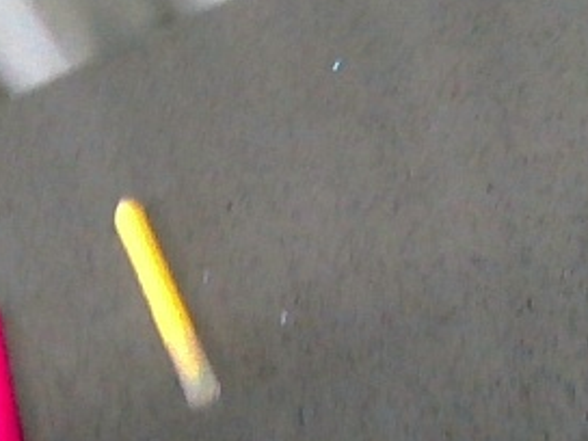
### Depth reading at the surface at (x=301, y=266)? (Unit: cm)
41.9

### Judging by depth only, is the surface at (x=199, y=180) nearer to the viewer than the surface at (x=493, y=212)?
No.

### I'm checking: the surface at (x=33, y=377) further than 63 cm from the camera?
No.

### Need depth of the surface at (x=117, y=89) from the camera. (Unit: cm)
55.3

